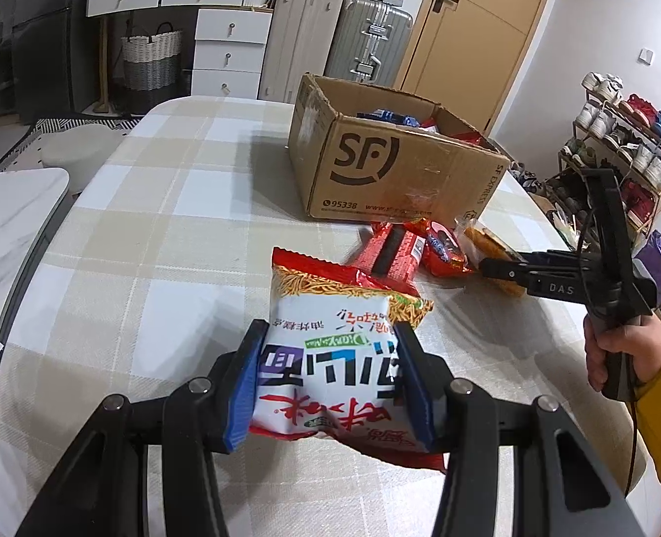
**Distance of the box near <388, 172> from camera < 0.5 metres?**
yes

**Distance of the checked tablecloth near <167, 216> from camera < 0.51 metres?**
yes

**Distance of point <497, 211> from camera < 0.9 metres?**
yes

**Distance of point <454, 257> from camera < 0.2 metres?**
no

**Distance of point <186, 170> from camera < 0.1 metres?**
no

